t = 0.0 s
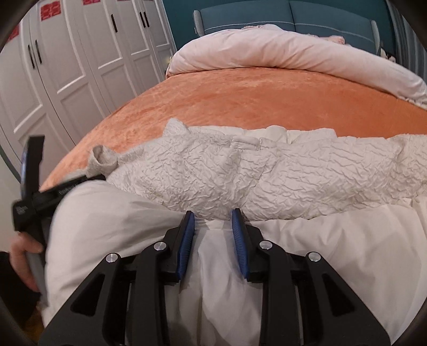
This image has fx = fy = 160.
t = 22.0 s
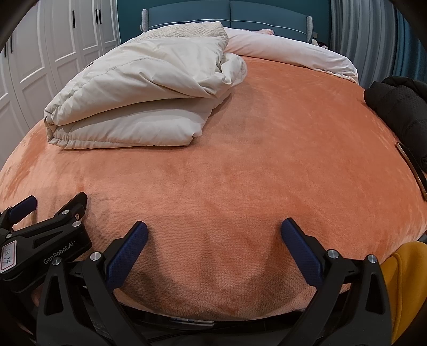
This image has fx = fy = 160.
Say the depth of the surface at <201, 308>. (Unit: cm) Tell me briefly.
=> Looks like 8.2 centimeters.
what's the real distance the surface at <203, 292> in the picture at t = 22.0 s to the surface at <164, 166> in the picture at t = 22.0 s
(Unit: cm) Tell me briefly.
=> Estimated: 11.9 centimeters.
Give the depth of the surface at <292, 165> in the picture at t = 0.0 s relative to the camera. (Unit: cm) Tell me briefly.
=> Roughly 12.9 centimeters.
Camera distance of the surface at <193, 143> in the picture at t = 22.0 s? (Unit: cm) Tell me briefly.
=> Estimated at 18.2 centimeters.
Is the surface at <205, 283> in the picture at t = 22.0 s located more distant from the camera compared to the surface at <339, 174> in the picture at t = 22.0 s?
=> no
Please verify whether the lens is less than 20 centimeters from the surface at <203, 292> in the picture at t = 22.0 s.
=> yes
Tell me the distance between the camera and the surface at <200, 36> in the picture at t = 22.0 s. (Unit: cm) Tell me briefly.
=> It's 21.3 centimeters away.
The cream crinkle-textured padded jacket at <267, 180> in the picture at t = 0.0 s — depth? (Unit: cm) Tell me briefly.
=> Roughly 12.8 centimeters from the viewpoint.
